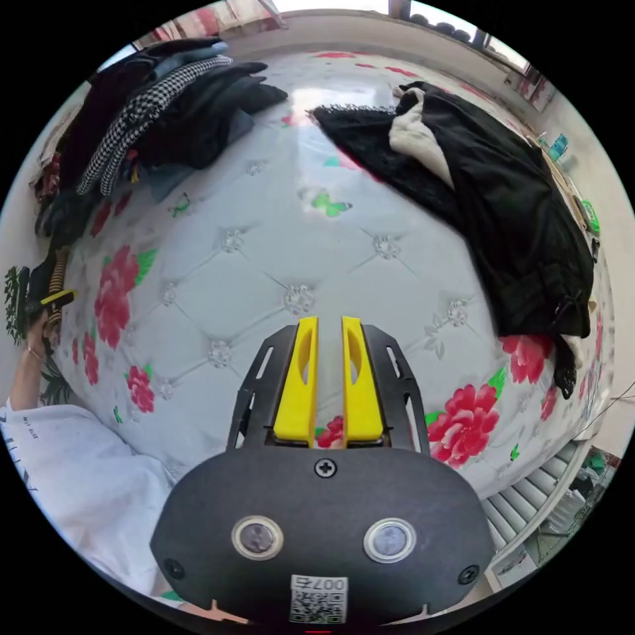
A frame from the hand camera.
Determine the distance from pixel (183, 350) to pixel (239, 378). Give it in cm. 10.7 centimetres
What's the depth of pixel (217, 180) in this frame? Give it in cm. 27.1 centimetres
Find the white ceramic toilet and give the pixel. No white ceramic toilet in view
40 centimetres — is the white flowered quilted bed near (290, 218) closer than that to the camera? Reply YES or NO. YES
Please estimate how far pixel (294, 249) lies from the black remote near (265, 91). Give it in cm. Not in view
